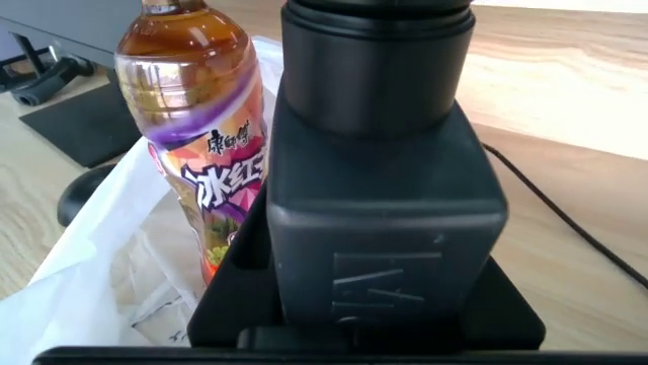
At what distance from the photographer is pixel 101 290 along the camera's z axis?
0.722 ft

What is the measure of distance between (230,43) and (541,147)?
0.355 m

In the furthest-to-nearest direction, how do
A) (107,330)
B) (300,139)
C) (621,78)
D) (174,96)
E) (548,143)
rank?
(548,143), (621,78), (107,330), (174,96), (300,139)

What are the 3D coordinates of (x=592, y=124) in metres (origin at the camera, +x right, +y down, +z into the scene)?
(0.275, -0.061, 0.329)

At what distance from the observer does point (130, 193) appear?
9.04 inches

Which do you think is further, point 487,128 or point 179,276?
point 487,128

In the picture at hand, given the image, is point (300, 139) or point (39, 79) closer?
point (300, 139)

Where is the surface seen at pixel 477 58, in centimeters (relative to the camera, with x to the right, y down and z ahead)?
(17.0, -13.7, 35.5)

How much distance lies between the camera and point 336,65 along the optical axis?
5.4 centimetres

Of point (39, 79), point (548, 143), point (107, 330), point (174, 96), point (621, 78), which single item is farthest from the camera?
point (39, 79)

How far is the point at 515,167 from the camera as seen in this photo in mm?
336

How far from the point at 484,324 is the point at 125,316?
235mm

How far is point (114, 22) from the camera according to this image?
291 mm

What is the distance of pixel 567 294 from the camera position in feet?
0.745

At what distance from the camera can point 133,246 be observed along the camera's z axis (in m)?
0.243

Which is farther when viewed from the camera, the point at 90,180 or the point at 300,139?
the point at 90,180

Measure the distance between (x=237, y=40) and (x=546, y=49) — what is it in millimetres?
322

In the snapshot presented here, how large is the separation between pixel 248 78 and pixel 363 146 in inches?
3.88

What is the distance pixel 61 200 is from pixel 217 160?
0.266 metres

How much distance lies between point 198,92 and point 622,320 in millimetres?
283

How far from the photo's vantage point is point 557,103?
337 millimetres

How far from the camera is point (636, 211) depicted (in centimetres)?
28.0

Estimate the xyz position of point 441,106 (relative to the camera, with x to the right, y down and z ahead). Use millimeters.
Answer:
(23, -14, 62)
